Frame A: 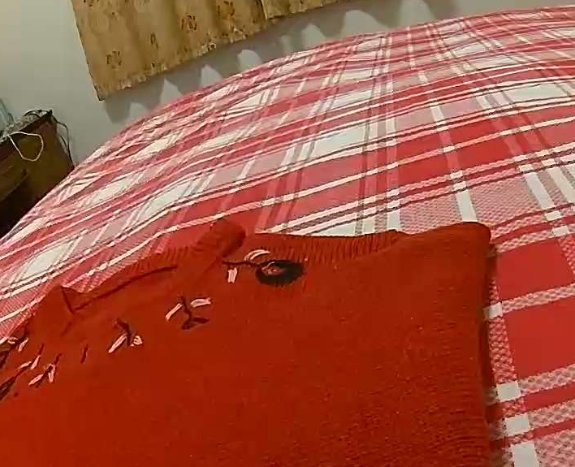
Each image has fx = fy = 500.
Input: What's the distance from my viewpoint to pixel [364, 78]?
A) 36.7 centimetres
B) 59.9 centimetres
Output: B
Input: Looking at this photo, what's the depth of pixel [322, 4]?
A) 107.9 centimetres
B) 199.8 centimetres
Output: B
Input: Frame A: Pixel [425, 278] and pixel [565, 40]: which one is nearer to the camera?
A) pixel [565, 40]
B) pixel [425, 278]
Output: B
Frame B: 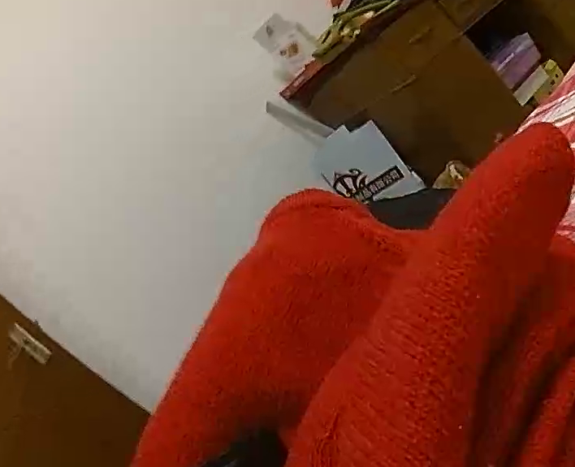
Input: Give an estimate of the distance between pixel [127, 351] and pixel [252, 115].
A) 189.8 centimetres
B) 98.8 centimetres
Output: B
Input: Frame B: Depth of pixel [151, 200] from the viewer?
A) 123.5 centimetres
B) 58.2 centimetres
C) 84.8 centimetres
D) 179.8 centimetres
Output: D
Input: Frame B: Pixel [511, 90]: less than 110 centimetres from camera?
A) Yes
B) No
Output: B
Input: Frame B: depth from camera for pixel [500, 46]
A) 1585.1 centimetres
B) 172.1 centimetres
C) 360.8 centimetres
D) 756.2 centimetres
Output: B
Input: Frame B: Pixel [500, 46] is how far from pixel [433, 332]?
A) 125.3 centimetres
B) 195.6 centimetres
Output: B
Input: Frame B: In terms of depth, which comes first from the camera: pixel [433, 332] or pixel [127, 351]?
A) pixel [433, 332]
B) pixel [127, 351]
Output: A
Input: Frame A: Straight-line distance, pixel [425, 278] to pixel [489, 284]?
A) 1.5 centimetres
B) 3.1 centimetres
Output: B
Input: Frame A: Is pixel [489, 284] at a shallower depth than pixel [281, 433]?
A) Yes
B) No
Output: B
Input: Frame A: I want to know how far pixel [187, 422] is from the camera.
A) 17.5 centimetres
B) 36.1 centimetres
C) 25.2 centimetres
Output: A
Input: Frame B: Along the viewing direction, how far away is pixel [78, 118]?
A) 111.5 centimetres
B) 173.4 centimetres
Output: B
